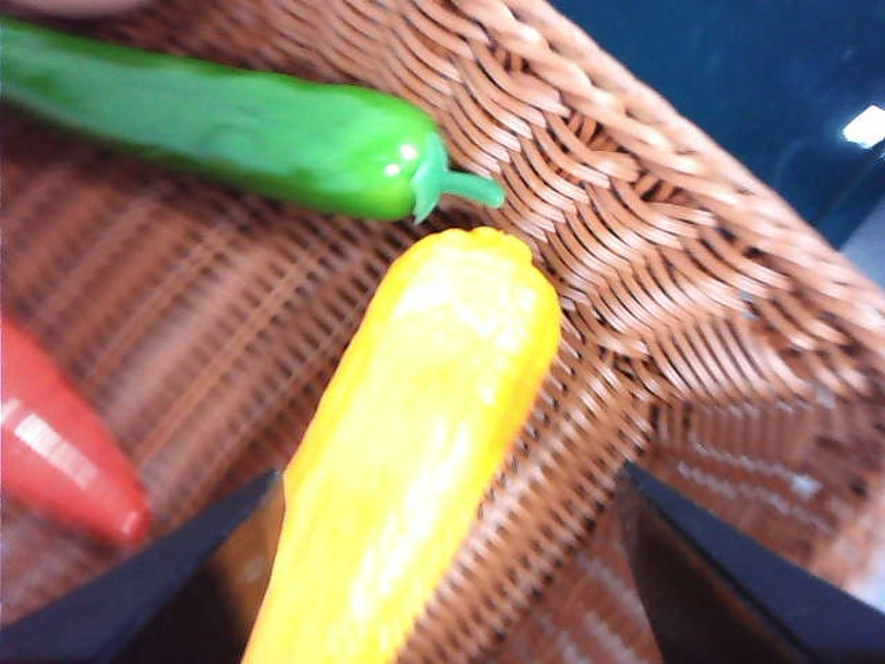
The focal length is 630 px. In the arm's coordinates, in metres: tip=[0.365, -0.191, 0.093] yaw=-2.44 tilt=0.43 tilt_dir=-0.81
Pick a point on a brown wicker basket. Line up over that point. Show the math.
Brown wicker basket: at (198, 305)
Where the gripper would land: (459, 474)
Error right in the image ≈ -0.076 m
Error up in the image ≈ 0.042 m
Image right, in the arm's axes = (cos(yaw), sin(yaw)) = (cos(-2.44), sin(-2.44)) = (-0.764, -0.645)
Image up, in the arm's axes = (-sin(yaw), cos(yaw)) = (0.645, -0.764)
Move = error right × image right + error up × image up = -0.076 × (-0.764, -0.645) + 0.042 × (0.645, -0.764) = (0.085, 0.017) m
Goal = tip + move = (0.365, -0.191) + (0.085, 0.017) = (0.450, -0.174) m
Length of the move = √(0.085² + 0.017²) = 0.087 m
Lined up to begin with (within 0.02 m)? 0.087 ≥ 0.02, so no
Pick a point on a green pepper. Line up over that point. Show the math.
Green pepper: at (351, 151)
Where the gripper would land: (459, 474)
Error right in the image ≈ -0.025 m
Error up in the image ≈ 0.074 m
Image right, in the arm's axes = (cos(yaw), sin(yaw)) = (cos(-2.44), sin(-2.44)) = (-0.764, -0.645)
Image up, in the arm's axes = (-sin(yaw), cos(yaw)) = (0.645, -0.764)
Move = error right × image right + error up × image up = -0.025 × (-0.764, -0.645) + 0.074 × (0.645, -0.764) = (0.067, -0.040) m
Goal = tip + move = (0.365, -0.191) + (0.067, -0.040) = (0.432, -0.231) m
Length of the move = √(0.067² + (-0.040)²) = 0.078 m
Lined up to begin with (within 0.02 m)? 0.078 ≥ 0.02, so no
